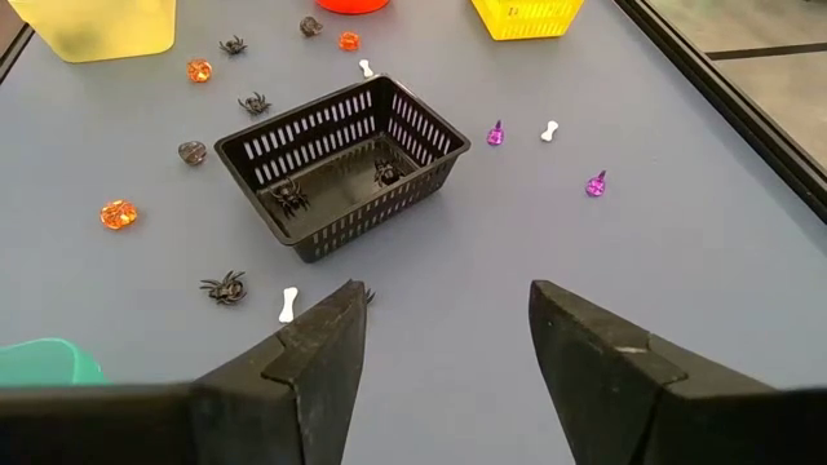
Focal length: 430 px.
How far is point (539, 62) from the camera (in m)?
0.473
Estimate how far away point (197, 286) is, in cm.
29.4
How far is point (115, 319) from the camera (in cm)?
27.7
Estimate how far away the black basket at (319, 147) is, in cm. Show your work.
True size ~ 11.0 cm
Edges: (316, 100), (385, 220)
Size in pixels = sqrt((385 - 316)**2 + (220 - 100)**2) = 138 px
Distance = focal length * true size / size in pixels = 430 * 11.0 / 138 = 34.3 cm
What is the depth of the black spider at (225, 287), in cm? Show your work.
True size ~ 2.9 cm
Edges: (203, 289), (243, 286)
Size in pixels = sqrt((243 - 203)**2 + (289 - 286)**2) = 40 px
Distance = focal length * true size / size in pixels = 430 * 2.9 / 40 = 31.2 cm
